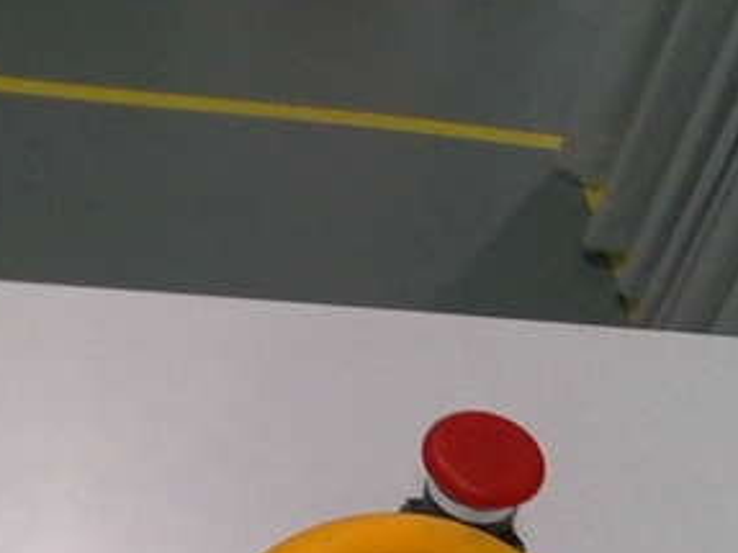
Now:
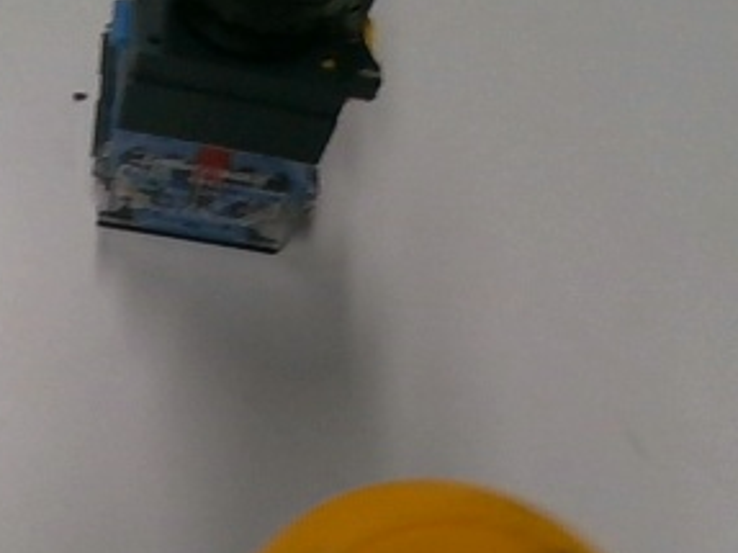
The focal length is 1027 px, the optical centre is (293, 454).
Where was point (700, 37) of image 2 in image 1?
[682, 455]
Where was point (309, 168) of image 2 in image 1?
out of view
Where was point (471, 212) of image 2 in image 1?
out of view
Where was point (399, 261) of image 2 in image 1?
out of view
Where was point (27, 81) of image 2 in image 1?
out of view
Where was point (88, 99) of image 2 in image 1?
out of view
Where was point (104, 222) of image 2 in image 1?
out of view
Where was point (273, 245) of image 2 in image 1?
out of view
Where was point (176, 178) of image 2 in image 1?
out of view
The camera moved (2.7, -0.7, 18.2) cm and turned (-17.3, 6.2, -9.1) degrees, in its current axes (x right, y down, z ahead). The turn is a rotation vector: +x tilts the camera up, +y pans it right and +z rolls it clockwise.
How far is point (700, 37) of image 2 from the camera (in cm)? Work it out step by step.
In image 1: (682, 455)
Lens distortion: small
Without the rotation = (682, 455) rotated by (17.3, -6.2, 9.1) degrees = (591, 196)
Parallax in y = 196 - 37 = 159 px
Pixels from centre = 196 - 454 = -258 px
Depth = (focal length · move down - pixels from centre · move ahead) / parallax = (1027 · (-0.7) - (-258) · 18.2) / 159 = (-718.9 - (-4695.6)) / 159 = 3976.7 / 159 = 25.0 cm
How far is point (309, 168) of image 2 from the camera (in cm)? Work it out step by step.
In image 1: out of view, so can't triangulate
Estimated depth ≈ 15.8 cm
